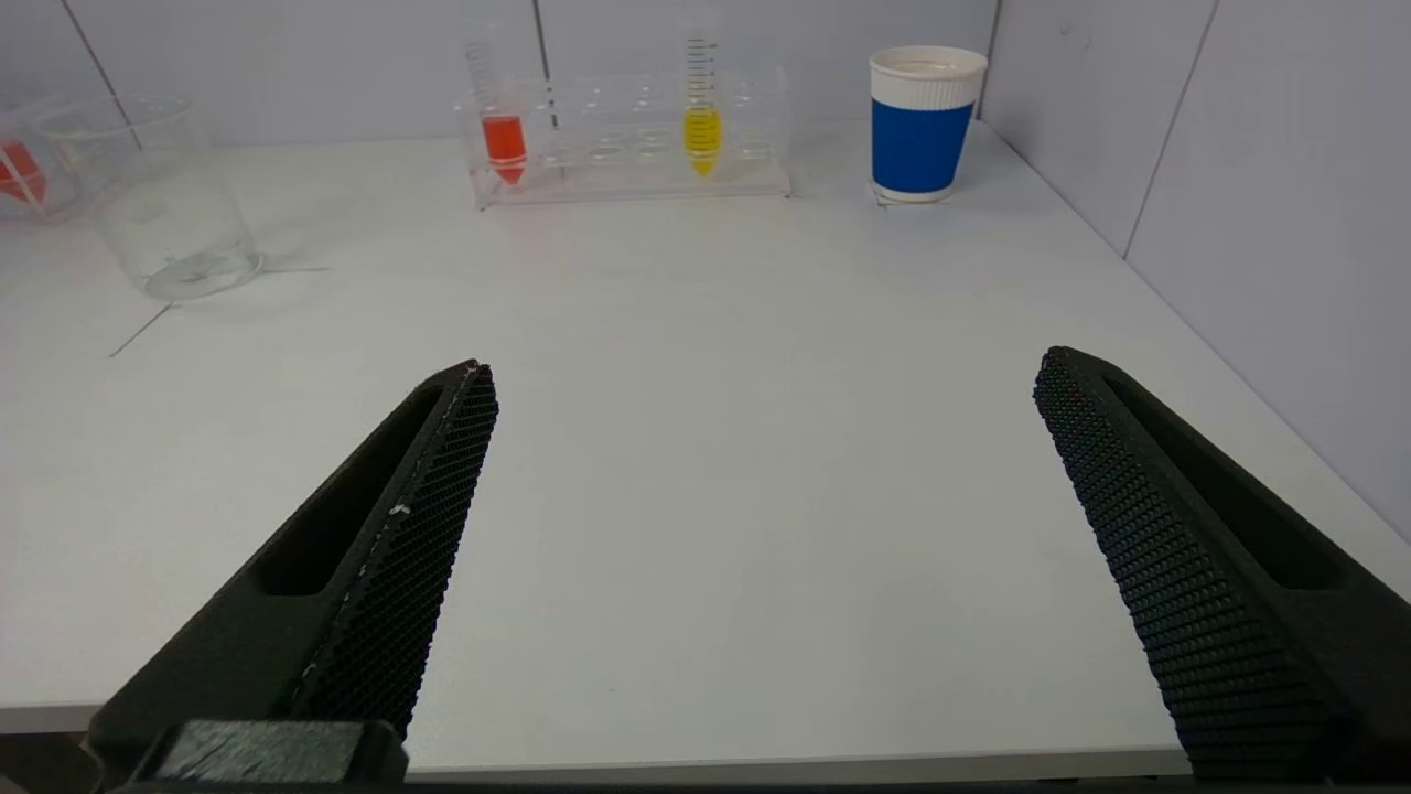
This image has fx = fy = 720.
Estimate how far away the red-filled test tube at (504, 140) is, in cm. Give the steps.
Real size ≈ 4.9 cm
Endpoints: (500, 115), (512, 184)
Size in pixels = sqrt((512 - 500)^2 + (184 - 115)^2) = 70 px
Distance = focal length * real size / size in pixels = 720 * 4.9 / 70 = 50.4 cm
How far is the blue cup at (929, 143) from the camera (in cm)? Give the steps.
Real size ≈ 10.7 cm
Endpoints: (929, 46), (929, 201)
Size in pixels = 201 - 46 = 155 px
Distance = focal length * real size / size in pixels = 720 * 10.7 / 155 = 49.7 cm
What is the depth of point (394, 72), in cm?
64.2
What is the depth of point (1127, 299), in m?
0.41
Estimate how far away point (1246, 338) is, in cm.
34.3
